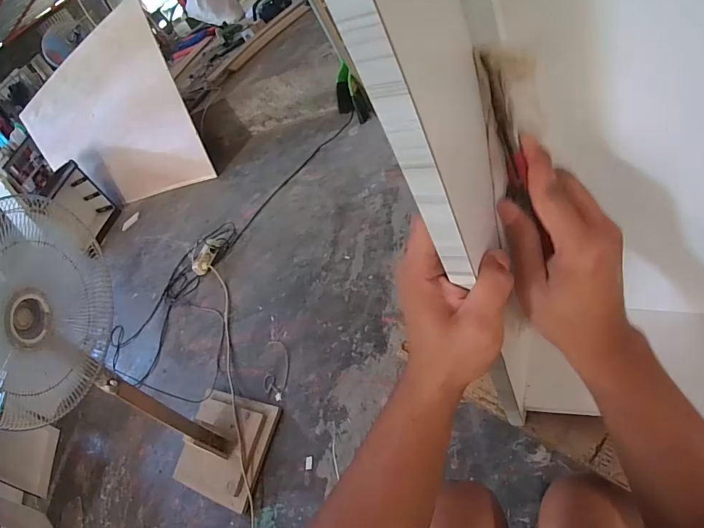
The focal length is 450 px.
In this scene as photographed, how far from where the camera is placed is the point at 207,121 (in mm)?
2281

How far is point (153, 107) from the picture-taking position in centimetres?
206.0

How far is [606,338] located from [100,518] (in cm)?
185.0

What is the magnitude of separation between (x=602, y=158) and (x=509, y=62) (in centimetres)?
15.5

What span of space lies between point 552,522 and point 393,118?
1.658ft

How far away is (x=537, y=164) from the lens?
10.38 inches

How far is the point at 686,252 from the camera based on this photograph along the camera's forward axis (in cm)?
36.4

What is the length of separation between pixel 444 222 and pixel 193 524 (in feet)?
4.266

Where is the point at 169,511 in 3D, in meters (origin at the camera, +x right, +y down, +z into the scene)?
(-0.628, 0.752, 1.192)

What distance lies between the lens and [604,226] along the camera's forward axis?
25.7 centimetres

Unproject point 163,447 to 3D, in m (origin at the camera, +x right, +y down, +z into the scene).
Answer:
(-0.698, 0.610, 1.395)

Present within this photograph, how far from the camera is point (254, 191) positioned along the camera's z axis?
2027mm

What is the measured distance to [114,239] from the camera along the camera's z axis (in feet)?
8.523

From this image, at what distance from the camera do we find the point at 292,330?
1.364m

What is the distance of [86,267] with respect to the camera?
75.9 cm

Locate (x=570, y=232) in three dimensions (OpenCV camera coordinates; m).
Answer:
(0.131, -0.022, 0.249)
